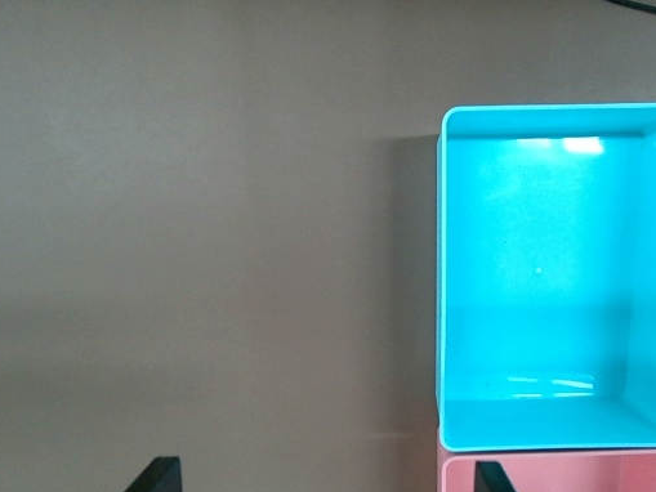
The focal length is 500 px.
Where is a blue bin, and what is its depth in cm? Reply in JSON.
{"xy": [572, 208], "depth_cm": 54.0}
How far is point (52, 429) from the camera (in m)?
0.585
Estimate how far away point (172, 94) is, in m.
0.521
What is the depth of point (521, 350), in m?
0.569
